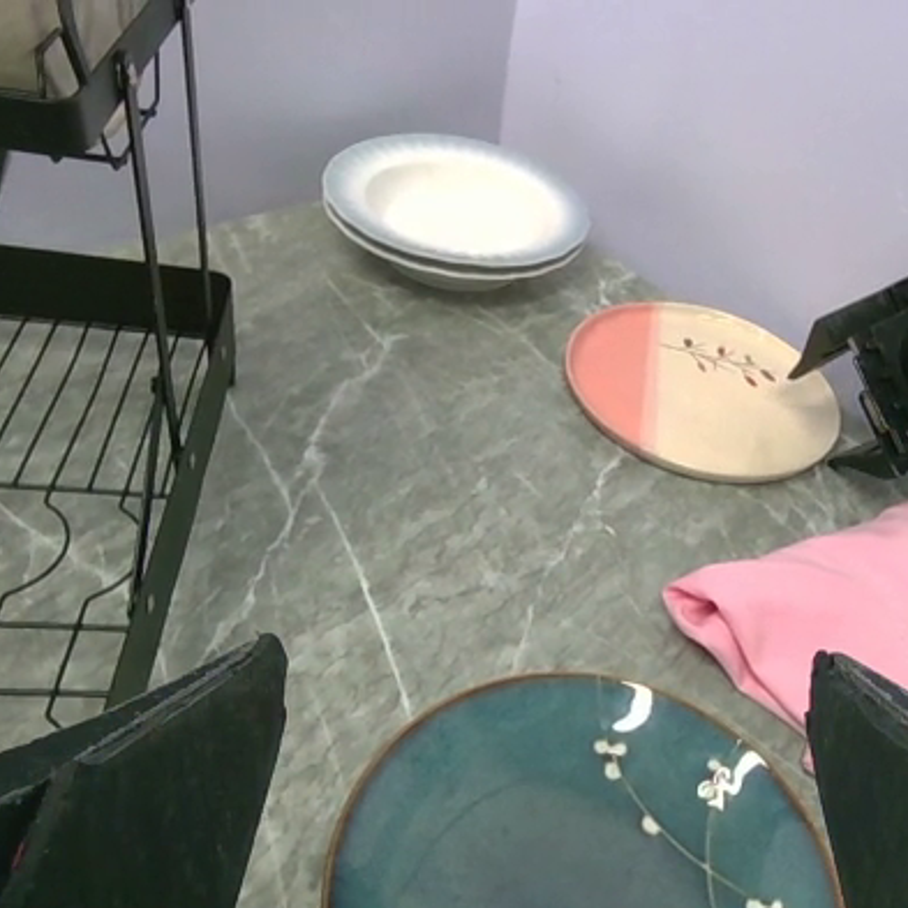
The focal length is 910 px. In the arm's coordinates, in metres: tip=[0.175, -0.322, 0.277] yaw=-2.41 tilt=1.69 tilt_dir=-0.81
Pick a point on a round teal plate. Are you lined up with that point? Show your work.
Round teal plate: at (581, 899)
Spot straight below the gripper: below the image
Error right in the image ≈ 0.060 m
Error up in the image ≈ 0.083 m
Image right, in the arm's axes = (cos(yaw), sin(yaw)) = (cos(-2.41), sin(-2.41)) = (-0.744, -0.668)
Image up, in the arm's axes = (-sin(yaw), cos(yaw)) = (0.668, -0.744)
Move = error right × image right + error up × image up = 0.060 × (-0.744, -0.668) + 0.083 × (0.668, -0.744) = (0.011, -0.102) m
Target = tip + move = (0.175, -0.322) + (0.011, -0.102) = (0.186, -0.424) m
Distance to move = √(0.011² + (-0.102)²) = 0.103 m
Lined up (within 0.02 m)? 0.103 ≥ 0.02, so no
